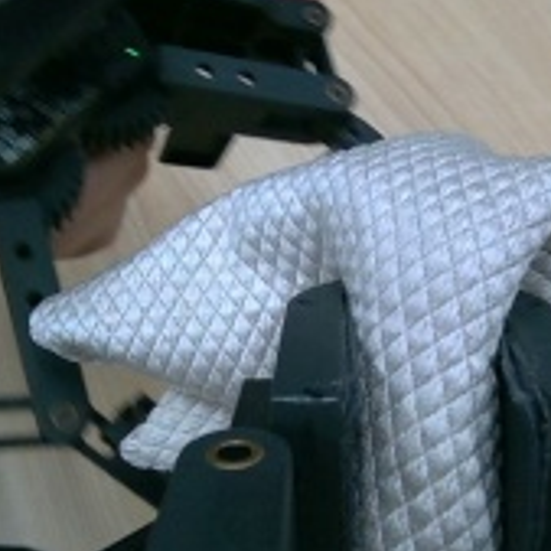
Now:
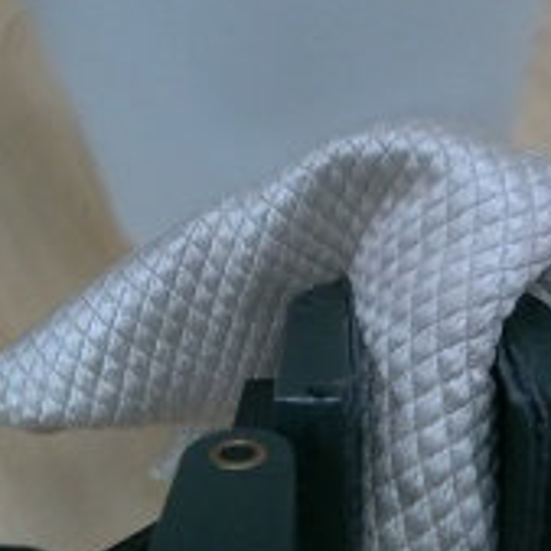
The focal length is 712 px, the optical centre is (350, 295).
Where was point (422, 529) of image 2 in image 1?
moved
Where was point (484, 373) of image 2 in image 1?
moved
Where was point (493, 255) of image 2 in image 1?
moved
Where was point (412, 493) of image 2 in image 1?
moved
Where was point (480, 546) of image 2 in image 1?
moved
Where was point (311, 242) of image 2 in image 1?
moved
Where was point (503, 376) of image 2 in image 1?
on the gripper
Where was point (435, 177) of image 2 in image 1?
out of view
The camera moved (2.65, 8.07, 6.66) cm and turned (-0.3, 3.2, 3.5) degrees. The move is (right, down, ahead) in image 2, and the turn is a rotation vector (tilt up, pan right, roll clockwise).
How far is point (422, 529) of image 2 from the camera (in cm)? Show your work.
Same point in image 1: it moved, so can't triangulate
Depth ~ 7.9 cm
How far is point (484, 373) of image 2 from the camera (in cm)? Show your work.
Same point in image 1: it moved, so can't triangulate
Depth ~ 8.3 cm
